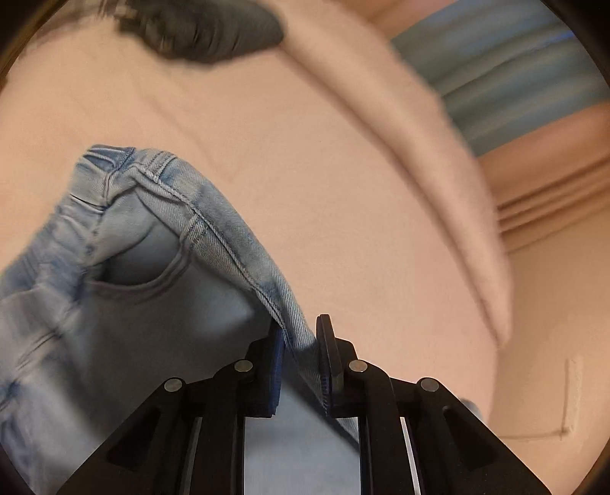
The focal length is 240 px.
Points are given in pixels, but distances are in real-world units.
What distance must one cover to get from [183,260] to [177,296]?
21mm

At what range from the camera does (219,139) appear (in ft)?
0.665

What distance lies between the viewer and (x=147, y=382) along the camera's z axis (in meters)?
0.099

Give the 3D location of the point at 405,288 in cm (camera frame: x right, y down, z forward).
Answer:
(14.9, 4.2, 32.7)

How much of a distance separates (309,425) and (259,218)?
0.186m

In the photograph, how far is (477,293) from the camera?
1.823 feet

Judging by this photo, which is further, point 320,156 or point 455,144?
point 455,144

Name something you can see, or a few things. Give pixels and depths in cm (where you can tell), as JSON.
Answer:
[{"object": "pink bed", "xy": [305, 160], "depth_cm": 27.0}, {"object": "rolled pink duvet", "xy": [438, 160], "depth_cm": 41.7}, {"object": "folded dark garment", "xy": [206, 27]}]

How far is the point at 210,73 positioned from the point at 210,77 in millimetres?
11

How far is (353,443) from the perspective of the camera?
0.182m

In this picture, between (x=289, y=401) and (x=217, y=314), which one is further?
(x=289, y=401)

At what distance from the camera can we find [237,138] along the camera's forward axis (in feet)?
0.710

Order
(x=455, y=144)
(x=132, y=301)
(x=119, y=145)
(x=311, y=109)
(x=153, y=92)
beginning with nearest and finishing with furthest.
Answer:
(x=132, y=301) → (x=119, y=145) → (x=153, y=92) → (x=311, y=109) → (x=455, y=144)

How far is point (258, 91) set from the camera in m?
0.258

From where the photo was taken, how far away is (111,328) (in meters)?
0.095

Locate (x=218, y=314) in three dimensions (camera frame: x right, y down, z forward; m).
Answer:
(-0.049, 0.031, 0.127)

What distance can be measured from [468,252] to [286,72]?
565mm

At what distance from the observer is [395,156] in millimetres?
408
